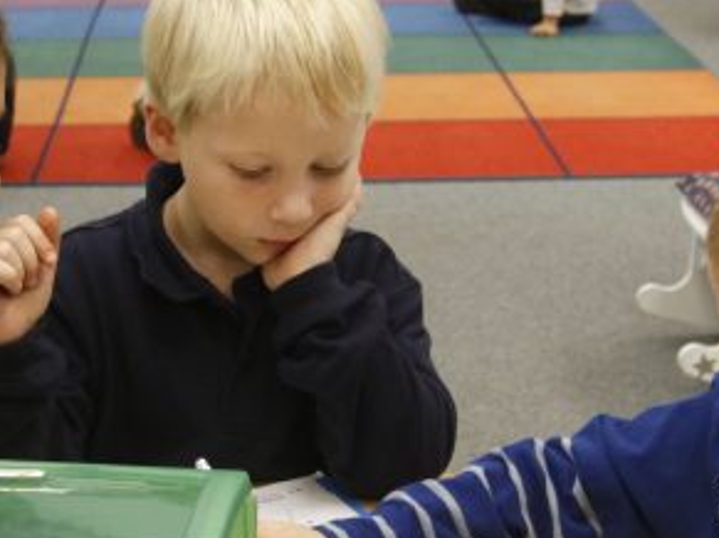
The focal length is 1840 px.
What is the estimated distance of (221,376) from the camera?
1657mm

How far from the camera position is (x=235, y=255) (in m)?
1.66

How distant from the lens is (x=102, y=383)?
5.43ft

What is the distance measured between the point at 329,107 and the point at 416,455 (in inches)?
11.9

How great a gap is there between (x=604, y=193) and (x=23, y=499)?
3746 mm

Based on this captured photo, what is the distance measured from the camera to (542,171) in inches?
191

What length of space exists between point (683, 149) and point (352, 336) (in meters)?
3.59

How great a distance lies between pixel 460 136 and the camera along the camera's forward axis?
5152mm

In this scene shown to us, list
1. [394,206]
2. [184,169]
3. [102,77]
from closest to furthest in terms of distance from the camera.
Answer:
[184,169] → [394,206] → [102,77]

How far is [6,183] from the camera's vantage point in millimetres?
4689

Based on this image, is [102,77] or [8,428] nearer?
[8,428]

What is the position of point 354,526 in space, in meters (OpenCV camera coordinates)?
(0.00, 0.19, 1.32)

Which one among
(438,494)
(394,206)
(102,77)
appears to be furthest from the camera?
(102,77)

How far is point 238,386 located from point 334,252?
154 mm

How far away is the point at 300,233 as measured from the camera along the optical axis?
1571mm

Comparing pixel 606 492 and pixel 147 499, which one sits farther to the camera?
pixel 606 492

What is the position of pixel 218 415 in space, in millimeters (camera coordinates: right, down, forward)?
(-127, 133, 1657)

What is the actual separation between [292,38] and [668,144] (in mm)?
3690

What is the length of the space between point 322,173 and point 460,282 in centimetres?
252

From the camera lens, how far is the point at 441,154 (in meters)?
4.97

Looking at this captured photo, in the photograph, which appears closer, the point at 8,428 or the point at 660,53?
the point at 8,428

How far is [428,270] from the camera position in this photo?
4140 millimetres

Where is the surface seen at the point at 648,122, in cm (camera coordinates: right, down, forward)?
(81, -41, 530)
